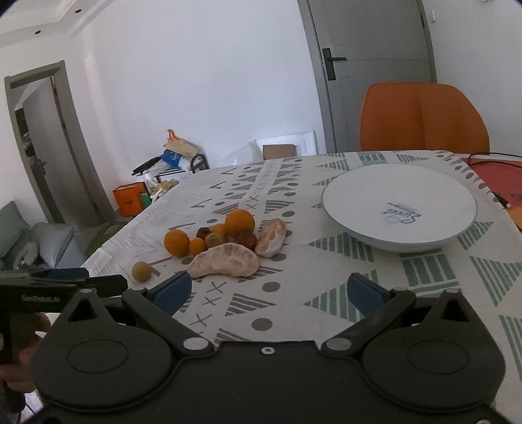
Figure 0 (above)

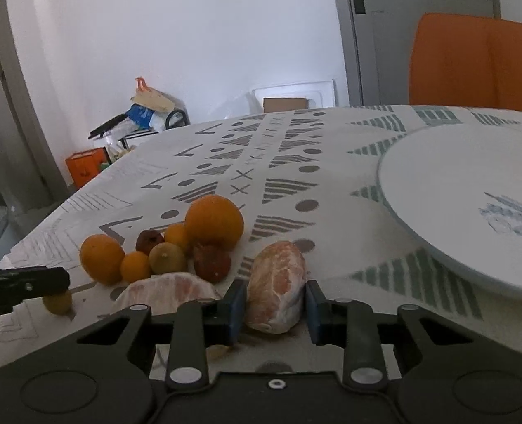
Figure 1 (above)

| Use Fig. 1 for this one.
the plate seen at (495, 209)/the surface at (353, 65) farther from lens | surface at (353, 65) |
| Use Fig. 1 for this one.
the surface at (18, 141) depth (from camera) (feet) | 6.9 |
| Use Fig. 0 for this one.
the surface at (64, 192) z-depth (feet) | 7.3 |
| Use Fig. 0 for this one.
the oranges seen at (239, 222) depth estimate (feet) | 1.0 |
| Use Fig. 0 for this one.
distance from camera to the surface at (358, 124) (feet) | 5.1 |
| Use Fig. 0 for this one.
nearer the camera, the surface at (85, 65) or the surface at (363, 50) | surface at (363, 50) |
